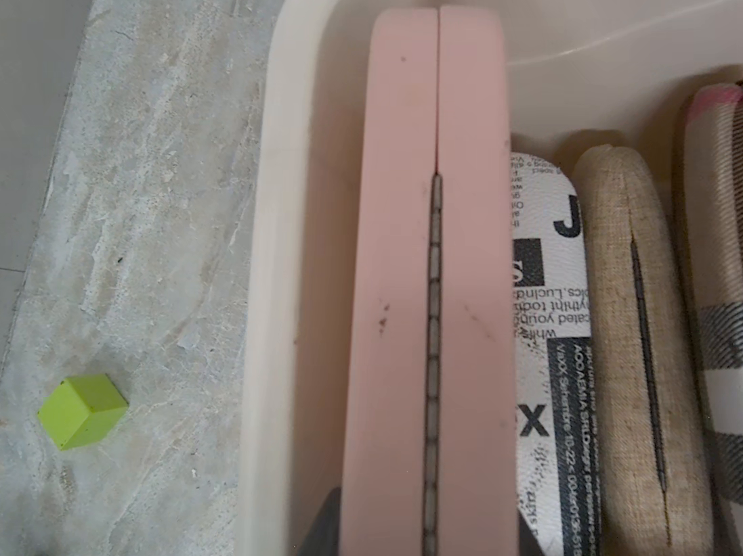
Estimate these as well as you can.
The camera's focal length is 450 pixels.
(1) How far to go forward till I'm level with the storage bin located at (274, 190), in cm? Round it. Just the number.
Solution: 4
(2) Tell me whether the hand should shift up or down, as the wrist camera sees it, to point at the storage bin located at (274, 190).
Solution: up
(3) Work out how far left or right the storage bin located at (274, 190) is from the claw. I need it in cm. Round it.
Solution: left by 3
